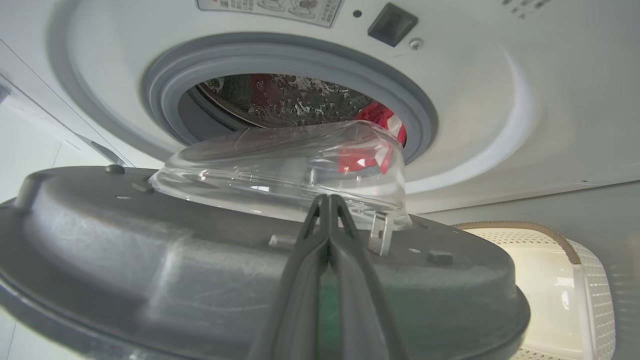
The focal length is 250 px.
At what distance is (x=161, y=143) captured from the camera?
1.011 feet

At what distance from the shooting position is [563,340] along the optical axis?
31.8 cm

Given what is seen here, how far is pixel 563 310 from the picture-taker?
334mm

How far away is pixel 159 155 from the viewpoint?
13.15 inches
